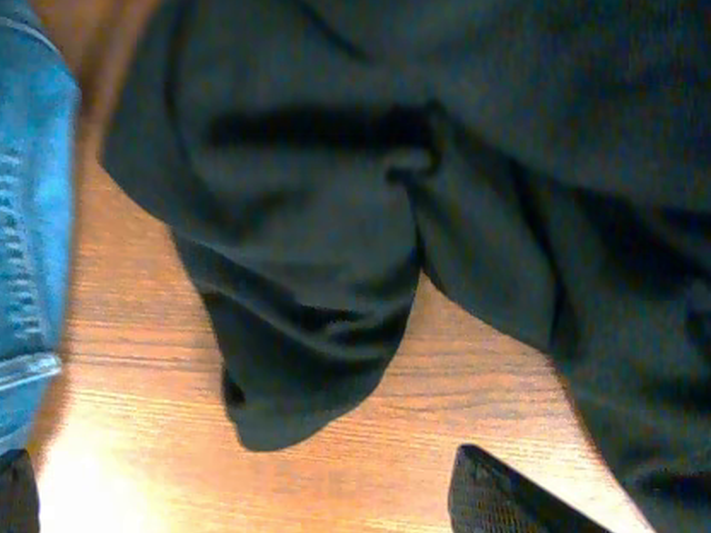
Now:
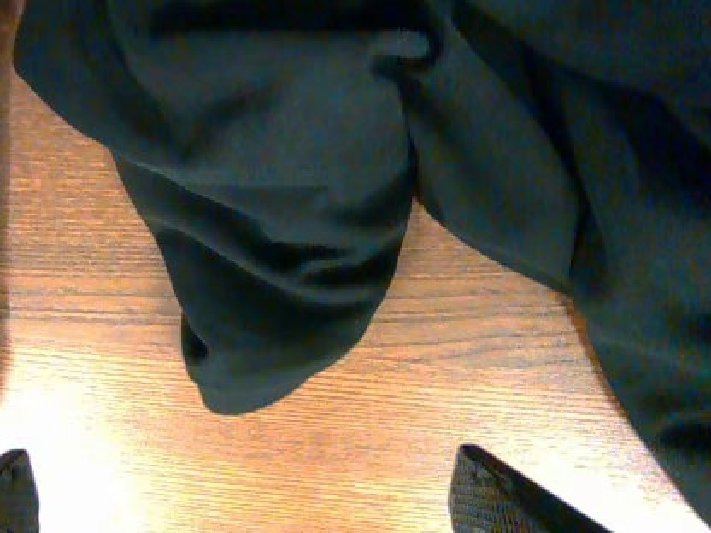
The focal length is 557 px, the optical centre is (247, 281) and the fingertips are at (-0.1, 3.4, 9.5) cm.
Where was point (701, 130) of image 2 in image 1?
[656, 226]
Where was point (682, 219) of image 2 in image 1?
[644, 297]
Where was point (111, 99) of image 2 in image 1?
[176, 190]
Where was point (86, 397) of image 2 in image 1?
[133, 433]
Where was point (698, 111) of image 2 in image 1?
[657, 206]
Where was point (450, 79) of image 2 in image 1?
[449, 185]
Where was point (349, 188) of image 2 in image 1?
[366, 266]
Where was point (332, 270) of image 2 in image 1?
[351, 331]
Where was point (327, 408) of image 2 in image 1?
[345, 450]
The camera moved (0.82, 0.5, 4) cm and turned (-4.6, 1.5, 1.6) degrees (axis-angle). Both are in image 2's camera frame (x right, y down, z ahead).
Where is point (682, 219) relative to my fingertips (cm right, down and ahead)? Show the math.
In image 1: (644, 297)
Lens distortion: small
Without the rotation = (644, 297) rotated by (4.6, -1.5, -1.6) degrees = (623, 242)
Shift in x = 623 - 682 = -59 px
Pixels from centre = 623 - 247 = 376 px
Depth = (focal length · move right - pixels from centre · move ahead) / shift = (557 · 0.82 - 376 · 4) / (-59) = (456.74 - 1504) / (-59) = -1047.26 / (-59) = 17.8 cm
Right of the camera ≈ 14.2 cm
Down from the camera ≈ -2.0 cm
Offset = (right, down, depth) - fingertips = (14.2, -2.0, 17.8) - (-0.1, 3.4, 9.5) = (14.3, -5.4, 8.3) cm
Between the fingers? no
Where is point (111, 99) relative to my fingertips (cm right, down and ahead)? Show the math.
In image 1: (176, 190)
Lens distortion: small
Without the rotation = (176, 190) rotated by (4.6, -1.5, -1.6) degrees = (157, 145)
Shift in x = 157 - 111 = 46 px
Pixels from centre = 157 - 247 = -90 px
Depth = (focal length · move right - pixels from centre · move ahead) / shift = (557 · 0.82 - (-90) · 4) / 46 = (456.74 - (-360)) / 46 = 816.74 / 46 = 17.8 cm
Right of the camera = (x - centre x) · depth / focal length = (111 - 247) · 17.8 / 557 = -4.3 cm
Down from the camera = (y - centre y) · depth / focal length = (99 - 281) · 17.8 / 557 = -5.8 cm
Offset = (right, down, depth) - fingertips = (-4.3, -5.8, 17.8) - (-0.1, 3.4, 9.5) = (-4.2, -9.2, 8.3) cm
Between the fingers? no
